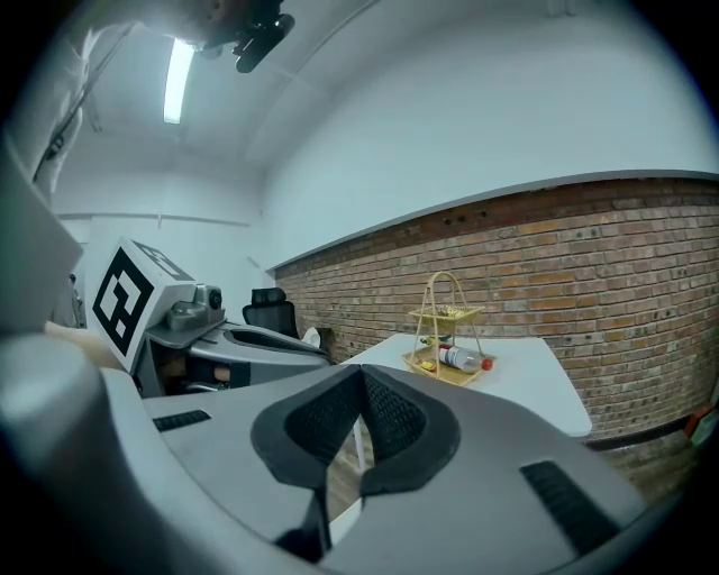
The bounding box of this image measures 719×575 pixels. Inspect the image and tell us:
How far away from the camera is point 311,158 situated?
143.5 cm

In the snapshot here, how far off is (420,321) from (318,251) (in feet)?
3.871

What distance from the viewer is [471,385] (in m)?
0.406

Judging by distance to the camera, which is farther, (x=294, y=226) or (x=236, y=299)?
(x=236, y=299)

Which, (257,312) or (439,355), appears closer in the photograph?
(439,355)

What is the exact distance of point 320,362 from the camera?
118 millimetres

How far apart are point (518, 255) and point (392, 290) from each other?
2.370 feet

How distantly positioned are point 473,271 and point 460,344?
36.5cm

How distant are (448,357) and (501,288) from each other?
0.481 metres

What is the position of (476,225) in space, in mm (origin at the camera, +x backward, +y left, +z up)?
(-733, -582, 296)

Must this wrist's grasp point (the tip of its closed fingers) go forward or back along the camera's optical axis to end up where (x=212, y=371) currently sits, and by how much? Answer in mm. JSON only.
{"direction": "back", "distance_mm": 25}

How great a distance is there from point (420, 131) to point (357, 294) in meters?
1.140

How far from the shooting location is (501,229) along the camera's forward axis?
656mm

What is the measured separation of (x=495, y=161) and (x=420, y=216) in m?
0.487

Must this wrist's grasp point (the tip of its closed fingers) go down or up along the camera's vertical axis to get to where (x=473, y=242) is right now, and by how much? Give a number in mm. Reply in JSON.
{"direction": "up", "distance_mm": 265}

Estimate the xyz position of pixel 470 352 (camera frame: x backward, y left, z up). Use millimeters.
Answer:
(-461, -343, -213)

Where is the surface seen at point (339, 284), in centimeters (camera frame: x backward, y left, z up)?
(-141.7, 17.3, -0.3)

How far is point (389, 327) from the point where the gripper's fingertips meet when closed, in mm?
1049

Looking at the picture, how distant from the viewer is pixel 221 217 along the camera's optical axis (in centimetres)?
192.9

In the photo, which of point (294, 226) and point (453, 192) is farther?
point (294, 226)

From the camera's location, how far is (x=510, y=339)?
0.631 meters

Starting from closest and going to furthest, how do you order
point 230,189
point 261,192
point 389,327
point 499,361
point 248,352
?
point 248,352, point 499,361, point 389,327, point 230,189, point 261,192

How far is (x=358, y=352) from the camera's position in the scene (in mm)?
1301

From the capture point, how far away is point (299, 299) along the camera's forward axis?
6.226 feet

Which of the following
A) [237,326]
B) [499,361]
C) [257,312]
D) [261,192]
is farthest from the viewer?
[261,192]

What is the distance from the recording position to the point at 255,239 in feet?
7.407

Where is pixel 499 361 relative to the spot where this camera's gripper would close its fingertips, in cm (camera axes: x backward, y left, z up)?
(-38.5, -51.5, -22.9)
